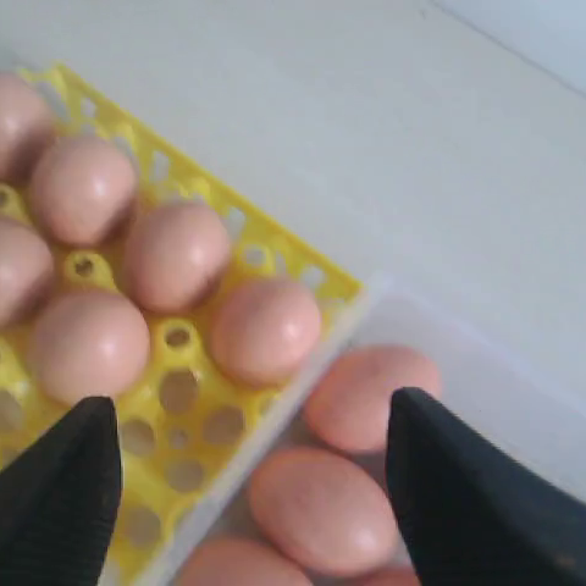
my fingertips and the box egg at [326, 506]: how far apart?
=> approx 11.4 cm
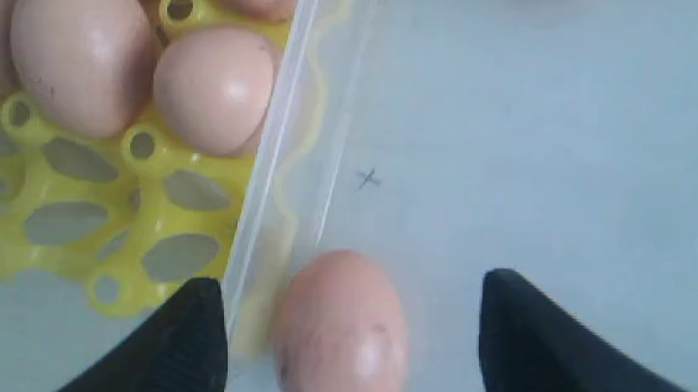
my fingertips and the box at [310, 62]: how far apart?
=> approx 9.6 cm
